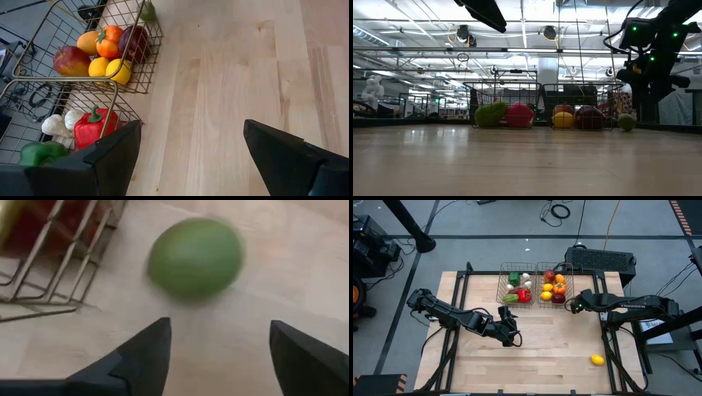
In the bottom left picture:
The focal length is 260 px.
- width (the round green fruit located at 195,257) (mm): 56
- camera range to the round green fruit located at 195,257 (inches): 6
